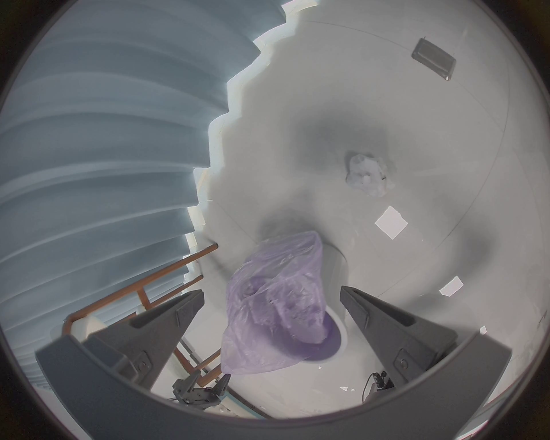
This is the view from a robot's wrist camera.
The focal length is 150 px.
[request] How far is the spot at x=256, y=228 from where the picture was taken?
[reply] Roughly 21.2 in.
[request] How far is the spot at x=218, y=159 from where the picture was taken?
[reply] Roughly 22.2 in.
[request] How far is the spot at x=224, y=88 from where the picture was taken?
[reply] Roughly 15.6 in.
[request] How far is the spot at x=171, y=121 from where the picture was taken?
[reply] Roughly 14.7 in.
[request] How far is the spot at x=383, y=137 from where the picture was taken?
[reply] Roughly 10.8 in.
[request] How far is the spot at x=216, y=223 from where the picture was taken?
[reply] Roughly 25.9 in.
